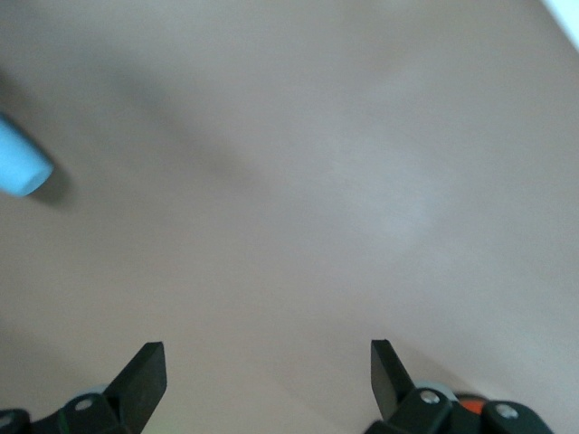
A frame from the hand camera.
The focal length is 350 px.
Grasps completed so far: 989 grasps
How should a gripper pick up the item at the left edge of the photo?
Move over until it is fully in view, then close gently around its sides.
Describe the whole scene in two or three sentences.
A plain, pale greyish-beige surface fills most of the view, with soft shadows and a gentle sheen. A light blue, rounded object is partly visible at the left edge, and a bright patch shows in the top right corner. Two black gripper fingers reach in from the bottom edge.
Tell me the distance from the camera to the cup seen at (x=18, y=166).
It's roughly 42.6 cm from the lens.
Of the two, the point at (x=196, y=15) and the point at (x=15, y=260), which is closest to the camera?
The point at (x=196, y=15) is closest.
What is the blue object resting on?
A plain, pale surface.
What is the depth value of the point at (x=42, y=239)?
It's about 49.3 cm away.
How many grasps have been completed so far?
So far, 989 grasps have been completed.
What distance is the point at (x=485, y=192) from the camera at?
The point at (x=485, y=192) sits about 50.4 cm away.
